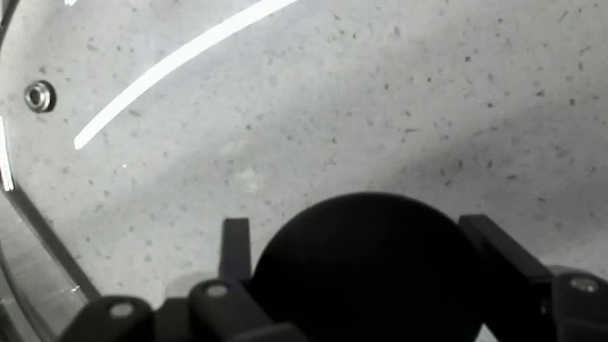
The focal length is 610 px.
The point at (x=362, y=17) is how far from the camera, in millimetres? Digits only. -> 218
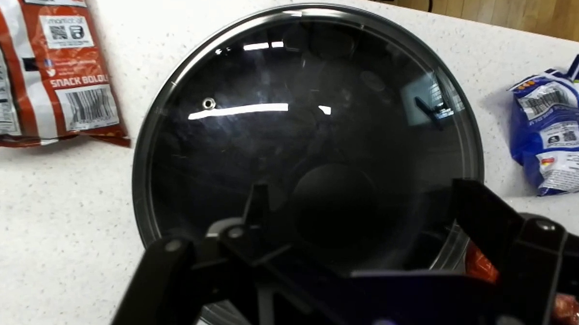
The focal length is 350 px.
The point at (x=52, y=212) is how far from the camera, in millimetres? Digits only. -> 321
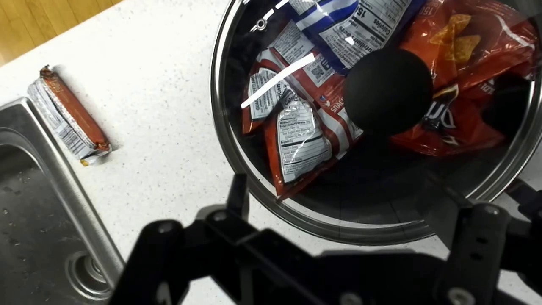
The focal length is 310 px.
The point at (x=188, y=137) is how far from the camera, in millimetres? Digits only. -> 371
